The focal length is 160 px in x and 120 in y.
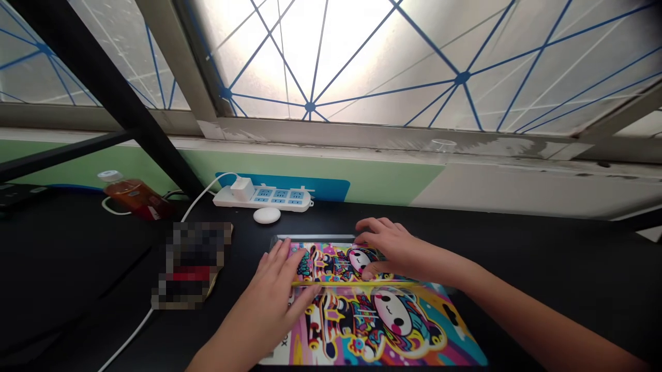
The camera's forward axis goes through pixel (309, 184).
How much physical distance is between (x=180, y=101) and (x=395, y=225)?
1.891ft

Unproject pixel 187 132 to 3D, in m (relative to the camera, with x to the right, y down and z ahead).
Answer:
(-0.326, -0.184, 0.437)

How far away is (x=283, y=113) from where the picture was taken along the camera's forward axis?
0.354 metres

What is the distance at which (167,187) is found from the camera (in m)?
0.477

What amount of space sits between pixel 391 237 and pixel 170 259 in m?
0.339

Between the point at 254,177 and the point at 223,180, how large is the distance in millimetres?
95

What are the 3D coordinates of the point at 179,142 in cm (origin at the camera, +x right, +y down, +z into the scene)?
(-31.2, -13.4, 39.3)

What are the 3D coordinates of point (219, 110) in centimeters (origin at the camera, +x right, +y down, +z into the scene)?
(-19.6, -21.4, 35.6)

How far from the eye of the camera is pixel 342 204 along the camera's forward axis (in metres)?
0.461

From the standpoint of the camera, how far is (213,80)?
0.310 metres

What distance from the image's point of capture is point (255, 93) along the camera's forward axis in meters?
0.322

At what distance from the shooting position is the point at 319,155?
35.6cm

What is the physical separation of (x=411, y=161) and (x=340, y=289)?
1.152ft

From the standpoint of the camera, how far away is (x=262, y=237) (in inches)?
14.13

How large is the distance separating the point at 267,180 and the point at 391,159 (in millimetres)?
310

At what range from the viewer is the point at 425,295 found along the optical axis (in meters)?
0.263

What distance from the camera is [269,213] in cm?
37.6
